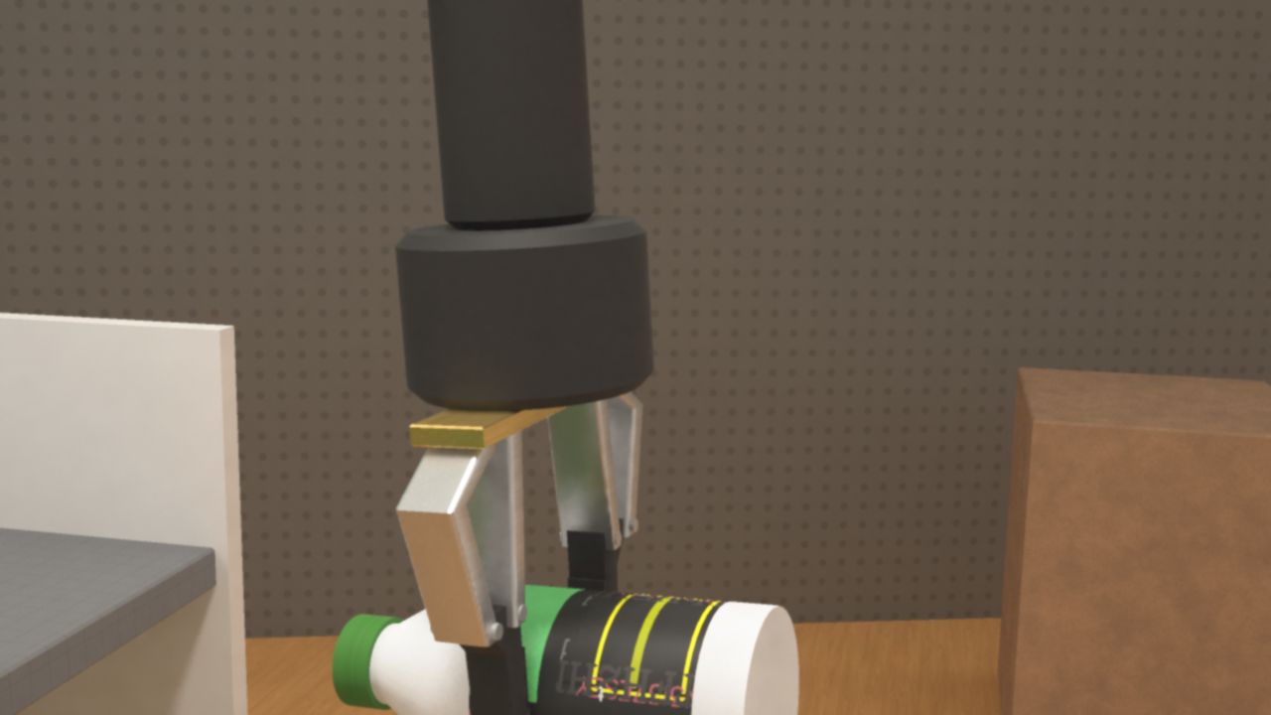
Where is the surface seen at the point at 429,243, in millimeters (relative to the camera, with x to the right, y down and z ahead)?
(-57, -32, 381)

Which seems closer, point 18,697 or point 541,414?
point 541,414

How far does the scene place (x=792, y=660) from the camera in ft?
1.39

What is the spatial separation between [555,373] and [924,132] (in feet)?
8.91

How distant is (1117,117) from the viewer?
3012 millimetres

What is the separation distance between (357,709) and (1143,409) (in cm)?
155.9

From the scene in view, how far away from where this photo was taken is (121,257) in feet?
9.25

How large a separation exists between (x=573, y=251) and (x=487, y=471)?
0.07m

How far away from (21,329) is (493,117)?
28.96 inches

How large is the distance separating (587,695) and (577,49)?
185 millimetres

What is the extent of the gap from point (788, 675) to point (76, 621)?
58.1 centimetres

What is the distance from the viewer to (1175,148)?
9.973ft

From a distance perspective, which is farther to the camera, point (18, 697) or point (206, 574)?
point (206, 574)

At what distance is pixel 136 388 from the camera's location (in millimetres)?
980

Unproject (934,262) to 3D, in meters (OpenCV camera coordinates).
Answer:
(0.659, -0.209, 3.022)

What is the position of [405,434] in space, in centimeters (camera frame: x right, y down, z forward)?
(-49.5, 16.6, 295.3)

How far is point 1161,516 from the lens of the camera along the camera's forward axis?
226.1cm

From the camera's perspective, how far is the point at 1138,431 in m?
2.25

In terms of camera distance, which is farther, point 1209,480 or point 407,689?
point 1209,480

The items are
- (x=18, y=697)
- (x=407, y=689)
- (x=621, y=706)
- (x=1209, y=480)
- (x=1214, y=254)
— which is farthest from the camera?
(x=1214, y=254)

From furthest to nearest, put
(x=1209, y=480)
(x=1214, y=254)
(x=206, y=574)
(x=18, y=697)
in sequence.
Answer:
(x=1214, y=254)
(x=1209, y=480)
(x=206, y=574)
(x=18, y=697)

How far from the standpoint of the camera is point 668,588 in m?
3.09

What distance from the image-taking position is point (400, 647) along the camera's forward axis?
43.2 cm
